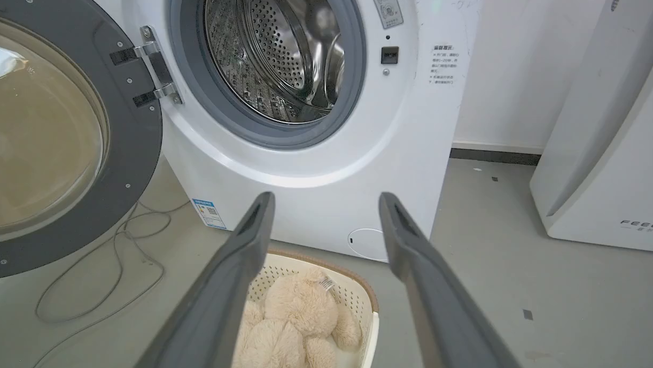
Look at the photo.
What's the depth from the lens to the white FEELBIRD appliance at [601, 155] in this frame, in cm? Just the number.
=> 51.3
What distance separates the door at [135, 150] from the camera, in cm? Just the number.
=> 47.0
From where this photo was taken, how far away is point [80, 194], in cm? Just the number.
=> 41.7
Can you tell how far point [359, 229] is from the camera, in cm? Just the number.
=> 56.8
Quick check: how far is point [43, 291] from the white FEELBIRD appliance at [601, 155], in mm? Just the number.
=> 1407
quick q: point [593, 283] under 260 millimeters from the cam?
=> no
